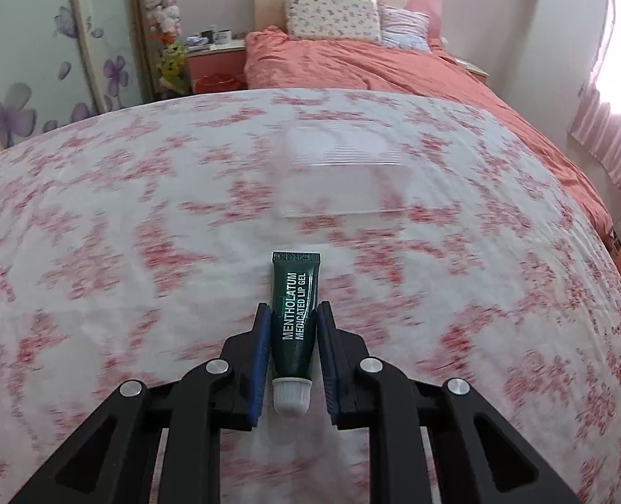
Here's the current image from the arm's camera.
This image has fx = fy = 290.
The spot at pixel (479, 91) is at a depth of 124.0 cm.
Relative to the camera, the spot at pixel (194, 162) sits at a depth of 20.2 cm.
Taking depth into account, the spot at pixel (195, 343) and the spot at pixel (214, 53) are 194.7 cm apart.
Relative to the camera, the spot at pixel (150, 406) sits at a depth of 6.2 cm.
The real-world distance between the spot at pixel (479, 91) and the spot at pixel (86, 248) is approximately 181.0 cm.
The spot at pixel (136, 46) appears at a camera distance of 137.8 cm.
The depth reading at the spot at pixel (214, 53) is 144.5 cm.
